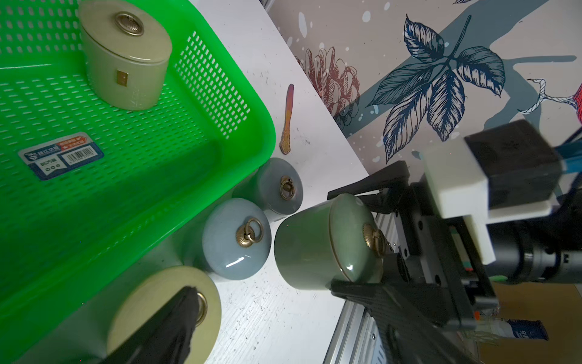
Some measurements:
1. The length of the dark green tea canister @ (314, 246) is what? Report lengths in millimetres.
105 millimetres
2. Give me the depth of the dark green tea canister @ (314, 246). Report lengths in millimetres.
173 millimetres
